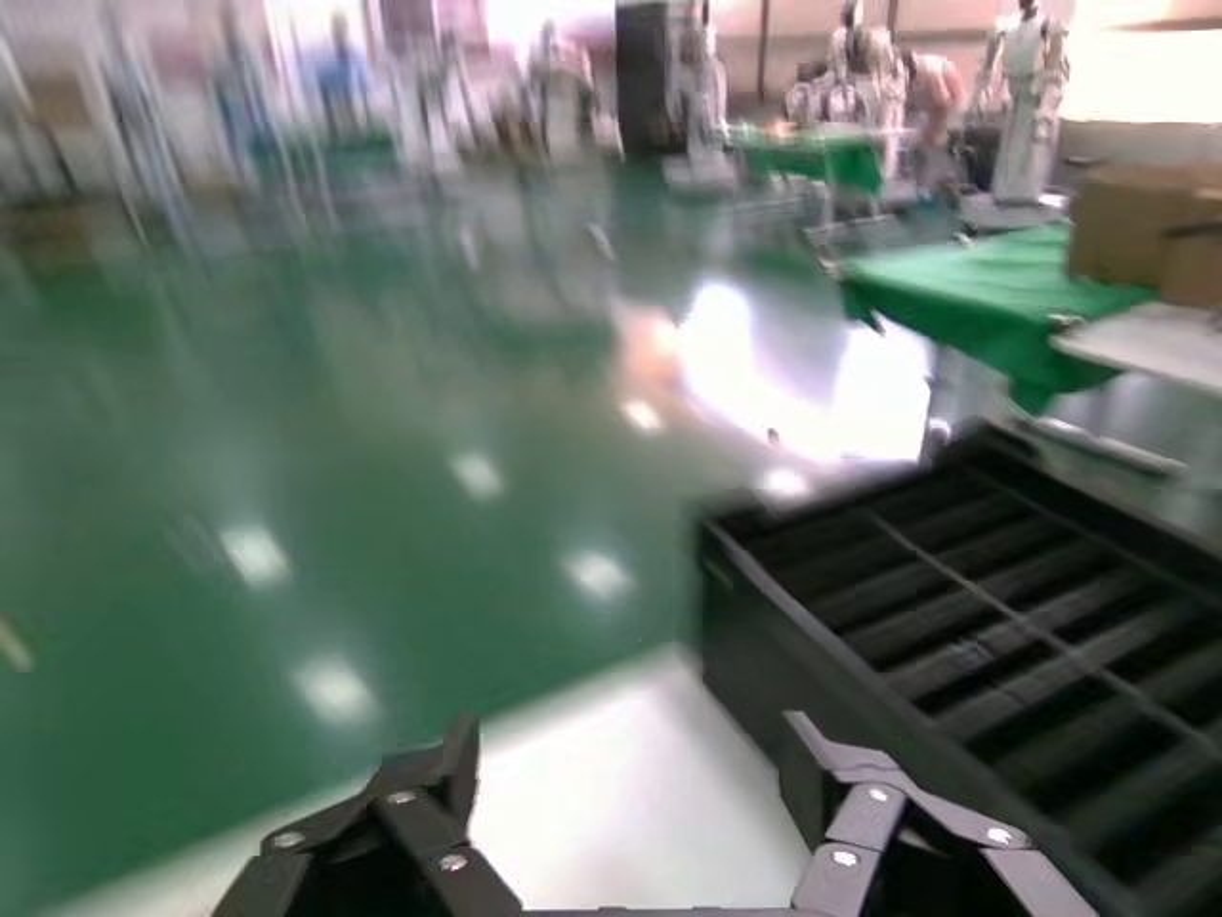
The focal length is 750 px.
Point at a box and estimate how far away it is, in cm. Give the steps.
Location: (1127, 209)
Opposite edges: (1139, 286), (1149, 166)
Size in the image = √((1149 - 1139)² + (286 - 166)²) = 120 px
Physical size ≈ 25.9 cm
Distance = focal length × physical size / size in the image = 750 × 25.9 / 120 = 161.9 cm
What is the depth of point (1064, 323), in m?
1.502
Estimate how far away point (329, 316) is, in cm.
402.2
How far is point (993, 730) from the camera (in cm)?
43.8
